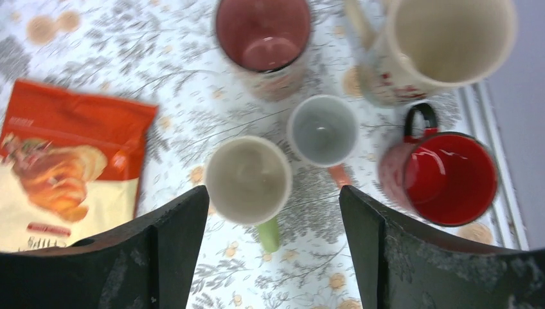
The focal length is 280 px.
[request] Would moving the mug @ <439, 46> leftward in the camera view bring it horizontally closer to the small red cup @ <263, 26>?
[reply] yes
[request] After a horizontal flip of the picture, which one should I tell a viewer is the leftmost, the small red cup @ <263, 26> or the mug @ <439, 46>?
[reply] the mug
